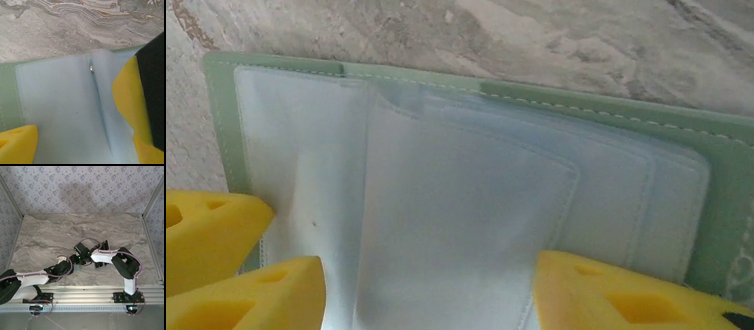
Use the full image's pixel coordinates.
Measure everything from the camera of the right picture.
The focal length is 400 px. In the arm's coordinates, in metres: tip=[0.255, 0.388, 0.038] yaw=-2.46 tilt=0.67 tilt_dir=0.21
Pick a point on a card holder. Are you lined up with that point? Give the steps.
Card holder: pixel (506, 181)
Spot straight below the gripper: (468, 243)
Offset right in the picture ≈ 0.010 m
Offset up in the picture ≈ 0.019 m
Picture right, in the arm's axes = (cos(yaw), sin(yaw)) = (cos(-2.46), sin(-2.46)) = (-0.777, -0.630)
Picture up, in the arm's axes = (-sin(yaw), cos(yaw)) = (0.630, -0.777)
Move = offset right · picture right + offset up · picture up = 0.010 · (-0.777, -0.630) + 0.019 · (0.630, -0.777) = (0.004, -0.021) m
Goal = tip + move = (0.255, 0.388) + (0.004, -0.021) = (0.259, 0.367) m
Distance to move = √(0.004² + (-0.021)²) = 0.021 m
Lined up (within 0.02 m)? 0.021 ≥ 0.02, so no
